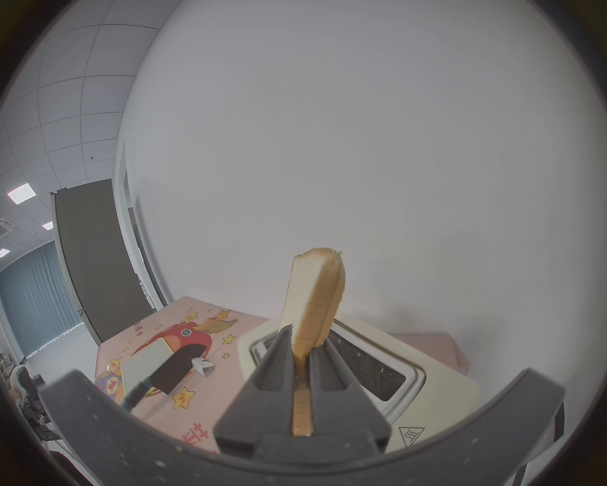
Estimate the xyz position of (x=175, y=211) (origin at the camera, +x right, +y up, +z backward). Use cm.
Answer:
(-52.9, 13.2, -57.1)

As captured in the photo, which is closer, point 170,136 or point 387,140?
point 387,140

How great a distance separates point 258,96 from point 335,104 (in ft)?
0.575

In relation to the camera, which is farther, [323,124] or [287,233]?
[287,233]

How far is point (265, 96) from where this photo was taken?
256 millimetres

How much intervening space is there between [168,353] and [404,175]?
706 millimetres

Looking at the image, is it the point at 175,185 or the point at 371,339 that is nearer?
the point at 371,339

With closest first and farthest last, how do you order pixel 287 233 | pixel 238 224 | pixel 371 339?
1. pixel 371 339
2. pixel 287 233
3. pixel 238 224

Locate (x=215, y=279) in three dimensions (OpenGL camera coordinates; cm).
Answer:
(-31.3, -13.1, -54.0)

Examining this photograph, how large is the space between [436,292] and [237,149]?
481 mm

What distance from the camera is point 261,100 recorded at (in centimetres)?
26.3

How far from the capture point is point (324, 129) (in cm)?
23.1

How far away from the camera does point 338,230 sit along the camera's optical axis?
27.3 cm

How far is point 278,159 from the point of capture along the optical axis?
0.287 m

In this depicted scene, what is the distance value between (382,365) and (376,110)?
0.300 metres

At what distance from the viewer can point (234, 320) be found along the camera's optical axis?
19.03 inches

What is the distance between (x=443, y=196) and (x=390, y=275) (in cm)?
14.5

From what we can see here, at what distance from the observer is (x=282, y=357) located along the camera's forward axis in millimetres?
63

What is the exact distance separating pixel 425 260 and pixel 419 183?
113 mm

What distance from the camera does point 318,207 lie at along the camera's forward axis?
279mm

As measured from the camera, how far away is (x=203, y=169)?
410 millimetres

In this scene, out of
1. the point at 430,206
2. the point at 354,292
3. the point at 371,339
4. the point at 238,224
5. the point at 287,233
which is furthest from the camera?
the point at 238,224

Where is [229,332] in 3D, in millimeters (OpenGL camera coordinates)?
(-216, -264, -422)
